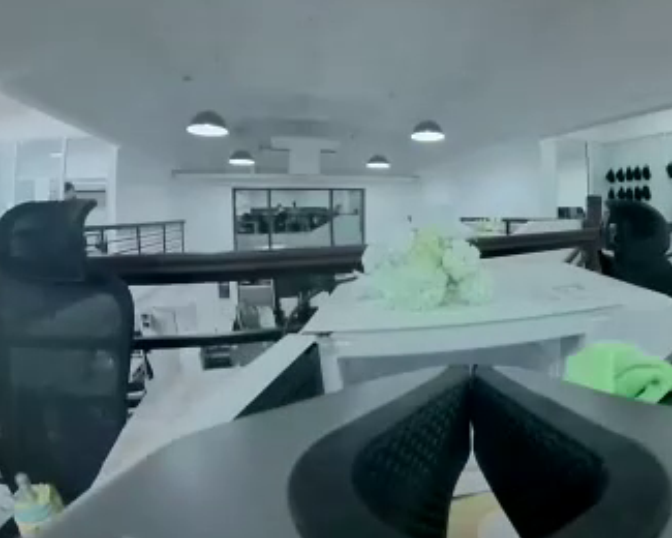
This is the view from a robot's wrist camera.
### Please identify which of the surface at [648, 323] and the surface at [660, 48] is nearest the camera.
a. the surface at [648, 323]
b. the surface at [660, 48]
a

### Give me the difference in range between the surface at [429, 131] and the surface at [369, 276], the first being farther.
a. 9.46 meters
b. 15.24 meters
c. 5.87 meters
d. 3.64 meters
d

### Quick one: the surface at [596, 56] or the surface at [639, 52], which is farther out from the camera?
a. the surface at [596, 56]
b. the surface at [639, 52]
a

